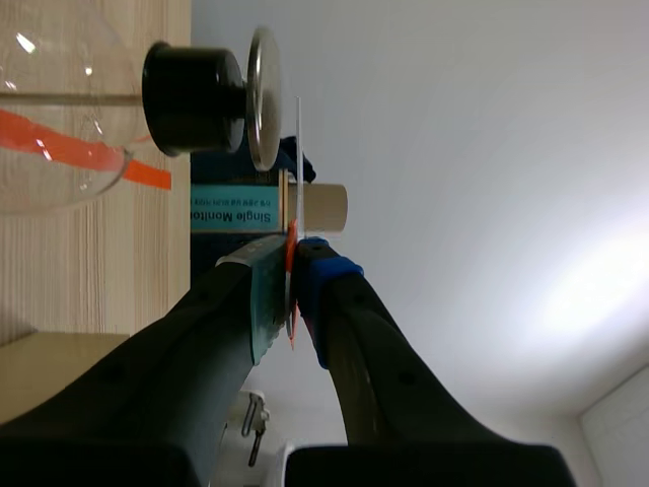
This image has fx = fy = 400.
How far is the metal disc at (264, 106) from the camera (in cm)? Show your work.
True size ≈ 4.6 cm
Opposite edges: (264, 26), (264, 170)
Apparent size = 170 - 26 = 144 px
Depth = focal length * true size / apparent size = 400 * 4.6 / 144 = 12.8 cm
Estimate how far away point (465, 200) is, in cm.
116.2
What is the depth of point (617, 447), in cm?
204.8
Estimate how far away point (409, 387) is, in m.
0.064
